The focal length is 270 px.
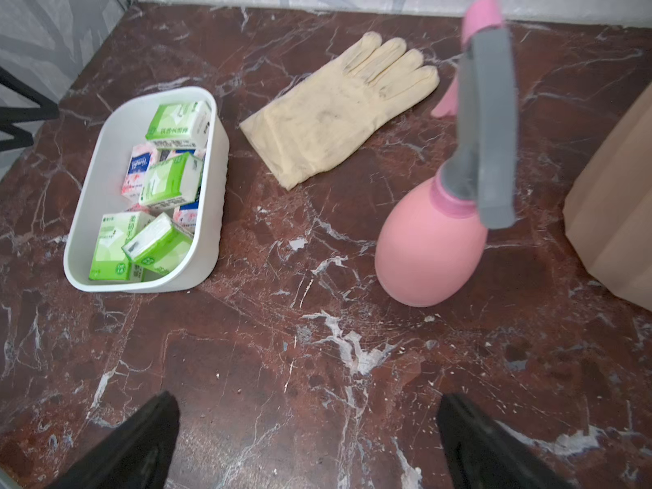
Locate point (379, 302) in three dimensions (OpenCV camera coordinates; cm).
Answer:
(5.4, 5.6, 28.8)

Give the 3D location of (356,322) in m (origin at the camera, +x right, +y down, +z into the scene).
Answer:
(0.030, 0.075, 0.284)

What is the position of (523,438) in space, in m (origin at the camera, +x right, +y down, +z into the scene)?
(0.162, 0.149, 0.237)

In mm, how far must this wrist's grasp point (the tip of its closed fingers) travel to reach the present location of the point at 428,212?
127

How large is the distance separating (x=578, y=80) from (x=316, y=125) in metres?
0.31

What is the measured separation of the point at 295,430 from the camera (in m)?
0.26

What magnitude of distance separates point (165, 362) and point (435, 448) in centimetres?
28.0

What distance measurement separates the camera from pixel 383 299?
0.29 meters

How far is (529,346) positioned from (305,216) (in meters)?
0.25

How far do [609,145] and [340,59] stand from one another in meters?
0.32

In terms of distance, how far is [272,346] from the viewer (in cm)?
28.6

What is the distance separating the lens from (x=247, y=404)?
271 mm

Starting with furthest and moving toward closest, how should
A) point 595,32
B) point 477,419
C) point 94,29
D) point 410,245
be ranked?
point 94,29
point 595,32
point 410,245
point 477,419

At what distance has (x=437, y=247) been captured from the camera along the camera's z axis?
18.8 cm

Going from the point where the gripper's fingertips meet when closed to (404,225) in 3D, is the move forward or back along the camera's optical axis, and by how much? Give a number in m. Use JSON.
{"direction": "forward", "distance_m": 0.105}

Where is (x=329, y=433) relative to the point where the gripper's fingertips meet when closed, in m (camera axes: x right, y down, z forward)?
(0.008, 0.112, 0.159)

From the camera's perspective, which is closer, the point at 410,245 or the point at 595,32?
the point at 410,245

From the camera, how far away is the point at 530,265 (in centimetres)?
28.2

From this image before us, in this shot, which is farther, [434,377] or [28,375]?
[28,375]

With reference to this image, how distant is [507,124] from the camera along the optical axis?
0.391 ft

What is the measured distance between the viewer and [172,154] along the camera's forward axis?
0.35m

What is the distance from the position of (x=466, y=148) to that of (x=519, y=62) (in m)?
0.34

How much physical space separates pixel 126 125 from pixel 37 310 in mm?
261

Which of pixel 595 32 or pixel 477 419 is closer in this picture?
pixel 477 419

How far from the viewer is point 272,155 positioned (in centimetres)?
35.3

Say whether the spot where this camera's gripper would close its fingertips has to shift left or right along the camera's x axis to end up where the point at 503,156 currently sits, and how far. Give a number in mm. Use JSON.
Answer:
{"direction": "right", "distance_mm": 81}

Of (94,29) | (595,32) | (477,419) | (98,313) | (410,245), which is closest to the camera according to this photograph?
(477,419)
